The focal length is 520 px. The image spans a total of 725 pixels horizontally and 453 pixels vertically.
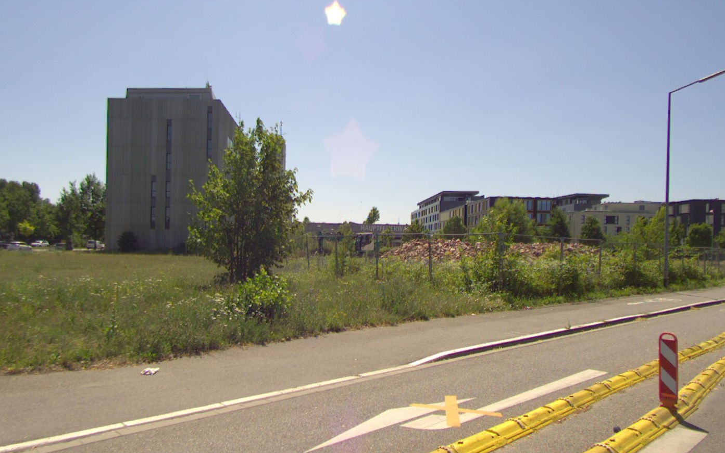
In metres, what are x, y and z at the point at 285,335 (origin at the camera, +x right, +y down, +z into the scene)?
(-1.27, 1.71, 8.33)

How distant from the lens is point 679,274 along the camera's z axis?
26.2 metres

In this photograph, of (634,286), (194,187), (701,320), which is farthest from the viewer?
(634,286)

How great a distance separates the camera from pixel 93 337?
22.9 ft

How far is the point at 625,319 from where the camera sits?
42.4 feet

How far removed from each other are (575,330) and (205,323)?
7.27 m

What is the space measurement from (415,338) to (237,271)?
29.0 ft

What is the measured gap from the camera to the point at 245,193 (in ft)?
51.4

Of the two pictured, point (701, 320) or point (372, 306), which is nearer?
point (372, 306)

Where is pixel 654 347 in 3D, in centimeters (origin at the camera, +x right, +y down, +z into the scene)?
(482, 195, 907)

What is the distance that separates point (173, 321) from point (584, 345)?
6.83 m

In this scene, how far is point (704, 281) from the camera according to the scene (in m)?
27.9

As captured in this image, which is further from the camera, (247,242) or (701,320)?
(247,242)

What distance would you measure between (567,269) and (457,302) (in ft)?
20.7

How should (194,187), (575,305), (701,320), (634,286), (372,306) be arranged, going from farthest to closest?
(634,286) > (194,187) > (575,305) > (701,320) > (372,306)

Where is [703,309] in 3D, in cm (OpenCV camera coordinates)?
(1019, 242, 1660)

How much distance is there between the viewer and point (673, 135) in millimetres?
23812

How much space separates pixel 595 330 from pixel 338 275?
11178 millimetres

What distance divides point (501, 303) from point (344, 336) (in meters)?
6.11

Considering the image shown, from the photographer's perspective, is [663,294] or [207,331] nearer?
[207,331]

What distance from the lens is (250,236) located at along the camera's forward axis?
1590 centimetres

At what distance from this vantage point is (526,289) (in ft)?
51.5

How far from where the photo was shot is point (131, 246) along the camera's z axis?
241 feet
